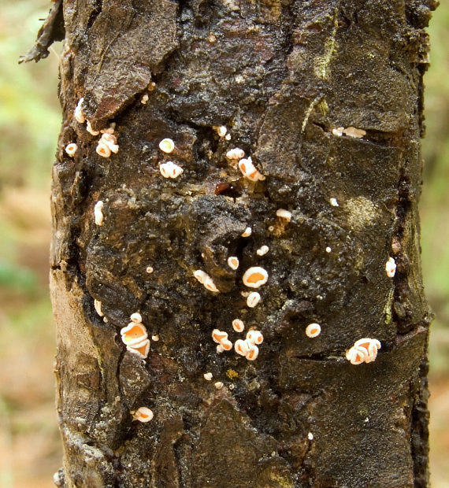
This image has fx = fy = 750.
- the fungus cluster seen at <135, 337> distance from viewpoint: 182 mm.
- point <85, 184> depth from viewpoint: 187 mm.
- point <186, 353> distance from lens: 182 mm.
